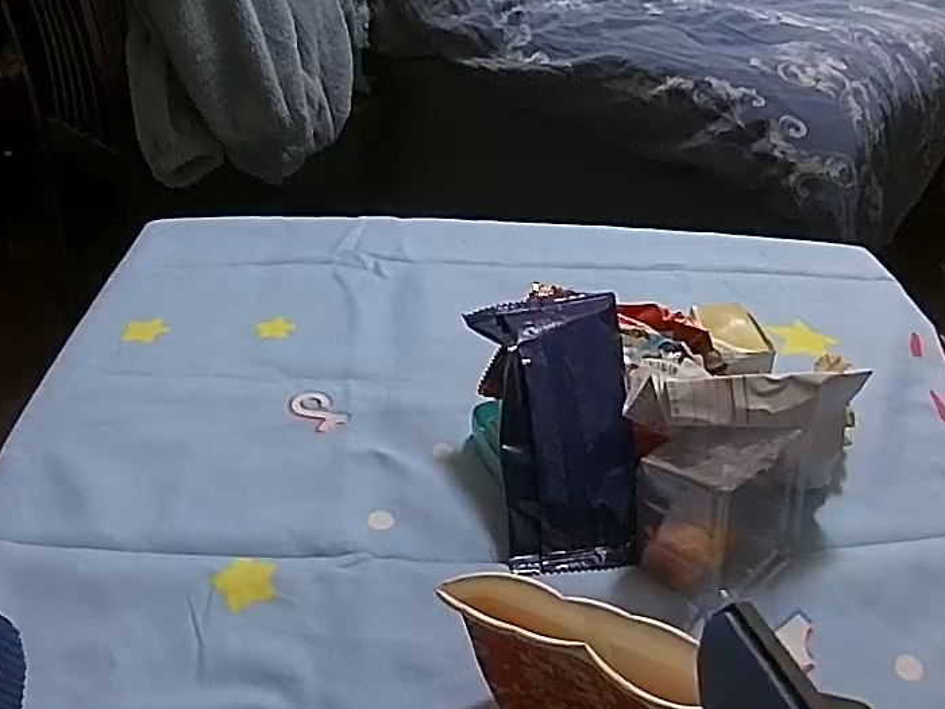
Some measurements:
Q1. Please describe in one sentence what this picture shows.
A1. The picture shows a cloth-covered table bearing a pile of assorted packaging, with a crushed paper cup held at the lower edge and a bed in the background.

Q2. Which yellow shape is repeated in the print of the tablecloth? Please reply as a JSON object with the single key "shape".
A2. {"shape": "star"}

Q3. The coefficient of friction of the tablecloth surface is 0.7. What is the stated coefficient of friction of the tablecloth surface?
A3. It is 0.7.

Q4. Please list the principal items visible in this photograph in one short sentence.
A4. The photograph shows a covered table, a pile of wrappers and packaging, a squashed paper cup, a hanging fleecy fabric and a bed.

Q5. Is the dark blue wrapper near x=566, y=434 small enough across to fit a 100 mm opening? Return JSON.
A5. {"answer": true}

